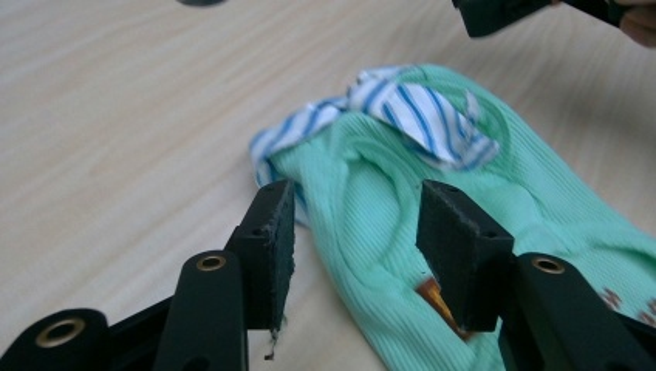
the spot at (632, 176) z distance from camera	0.226 m.
lens-to-spot at (443, 313) distance	0.147 m.
the spot at (557, 27) distance from lens	0.309 m.
depth at the spot at (522, 95)	0.256 m.
the spot at (423, 138) camera distance	0.166 m.
closer: the spot at (256, 282) or the spot at (78, 36)	The spot at (256, 282).
